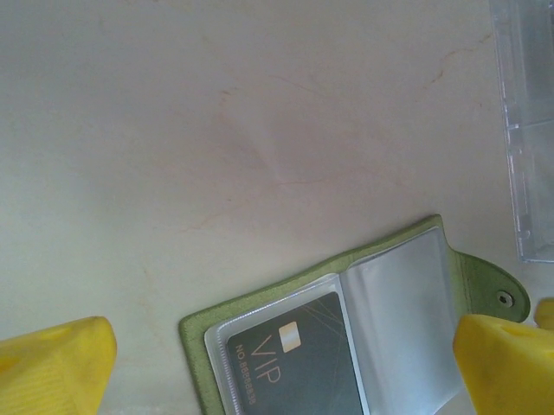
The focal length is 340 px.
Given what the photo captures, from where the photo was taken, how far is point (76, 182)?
116mm

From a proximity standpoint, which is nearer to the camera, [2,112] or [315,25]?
[2,112]

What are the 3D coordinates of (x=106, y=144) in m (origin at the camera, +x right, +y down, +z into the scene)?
(-0.061, -0.022, 0.121)

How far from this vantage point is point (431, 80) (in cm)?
20.5

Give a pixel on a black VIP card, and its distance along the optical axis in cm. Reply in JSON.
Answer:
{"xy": [290, 361], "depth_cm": 15.0}

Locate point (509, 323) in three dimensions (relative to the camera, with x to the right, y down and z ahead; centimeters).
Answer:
(5.7, 2.9, 8.3)

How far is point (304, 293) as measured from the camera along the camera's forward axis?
15.8cm

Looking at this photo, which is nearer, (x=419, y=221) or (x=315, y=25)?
(x=315, y=25)

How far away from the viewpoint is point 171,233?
131mm

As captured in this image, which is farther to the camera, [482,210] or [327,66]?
[482,210]

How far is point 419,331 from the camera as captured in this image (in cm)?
19.0

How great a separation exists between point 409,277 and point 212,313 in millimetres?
112

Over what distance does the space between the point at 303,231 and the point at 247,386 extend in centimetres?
7.1

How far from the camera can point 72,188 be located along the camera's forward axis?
0.379 feet

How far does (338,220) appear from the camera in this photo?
0.169 metres

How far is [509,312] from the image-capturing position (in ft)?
0.608

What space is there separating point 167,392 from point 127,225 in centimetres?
6.6

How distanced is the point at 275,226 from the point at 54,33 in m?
0.108
